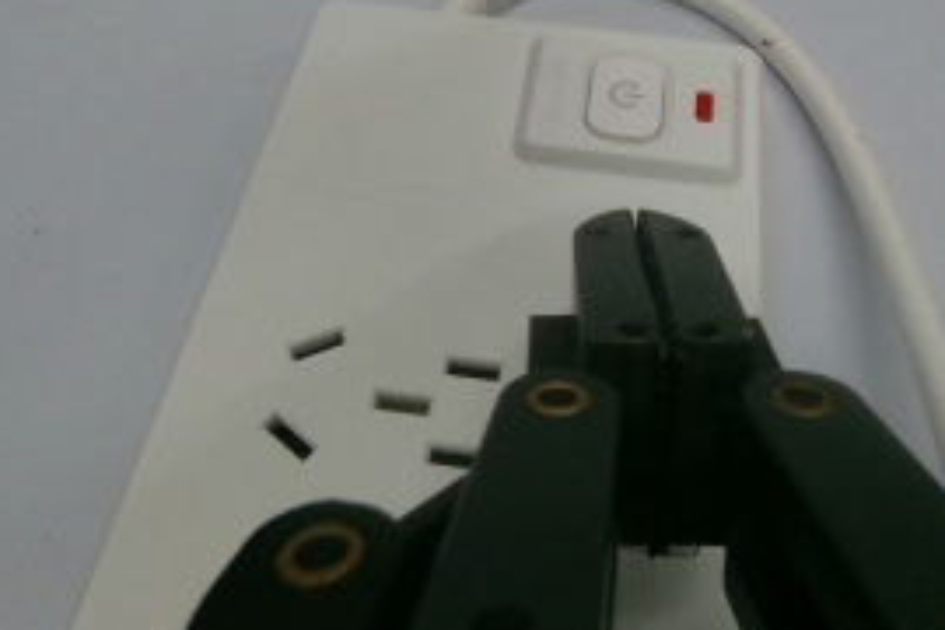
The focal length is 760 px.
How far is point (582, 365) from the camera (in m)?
0.080
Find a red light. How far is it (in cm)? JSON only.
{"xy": [708, 110], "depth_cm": 13.3}
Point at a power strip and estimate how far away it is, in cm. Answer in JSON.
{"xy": [393, 271], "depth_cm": 11.8}
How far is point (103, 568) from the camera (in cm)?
9.7
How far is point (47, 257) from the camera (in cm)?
14.6
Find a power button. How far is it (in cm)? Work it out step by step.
Pixel: (624, 99)
Opposite edges: (588, 94), (664, 101)
Span in pixels = √((664 − 588)² + (101 − 94)²) = 76 px
Physical span ≈ 1.3 cm
Distance from the camera = focal length × physical span ÷ span in pixels = 760 × 1.3 ÷ 76 = 13.0 cm
